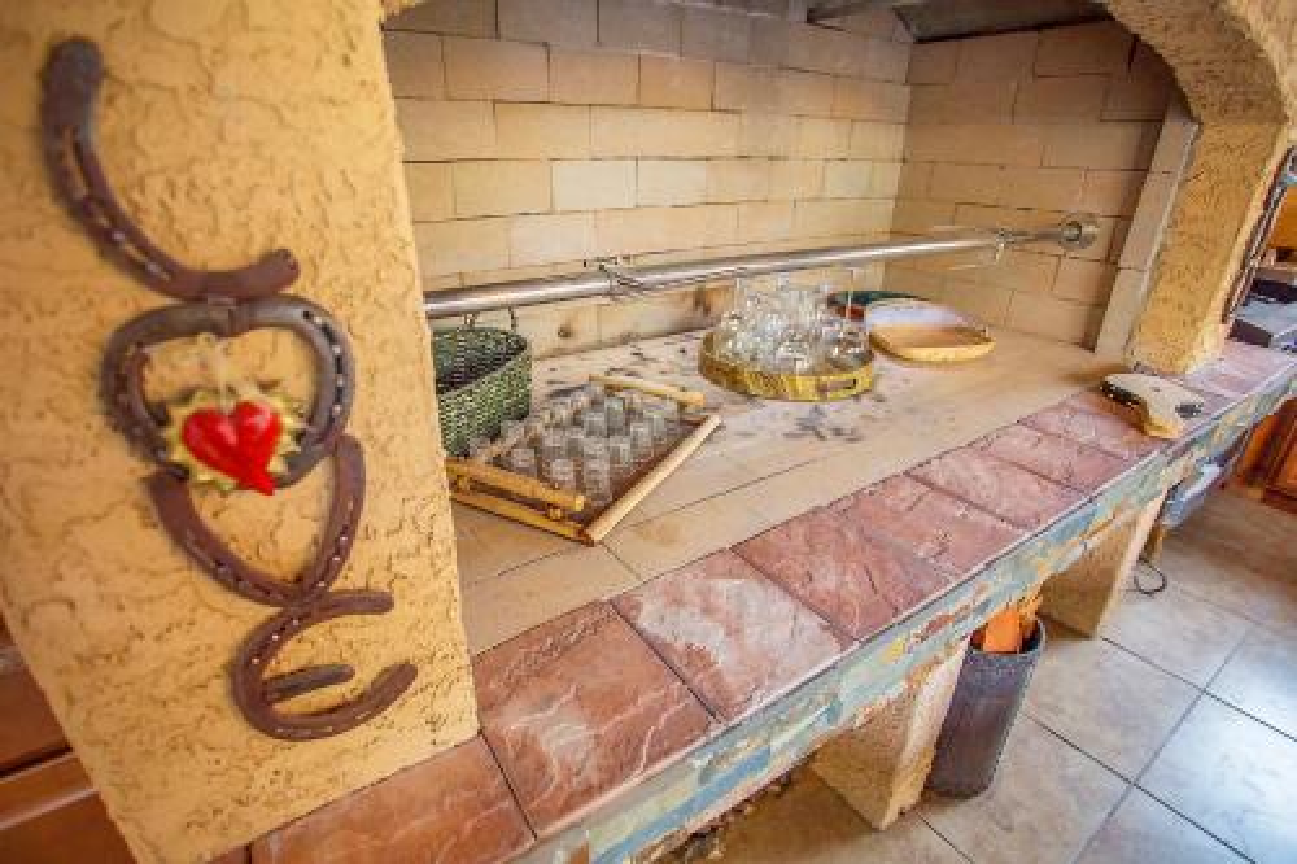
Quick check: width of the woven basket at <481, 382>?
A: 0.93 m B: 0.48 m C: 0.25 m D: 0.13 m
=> C: 0.25 m
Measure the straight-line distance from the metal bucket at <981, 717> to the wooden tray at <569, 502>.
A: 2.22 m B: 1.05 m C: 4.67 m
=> B: 1.05 m
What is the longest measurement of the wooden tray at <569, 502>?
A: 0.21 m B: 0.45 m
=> B: 0.45 m
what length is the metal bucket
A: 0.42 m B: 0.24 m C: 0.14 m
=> A: 0.42 m
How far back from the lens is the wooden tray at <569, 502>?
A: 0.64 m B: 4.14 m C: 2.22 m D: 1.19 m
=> D: 1.19 m
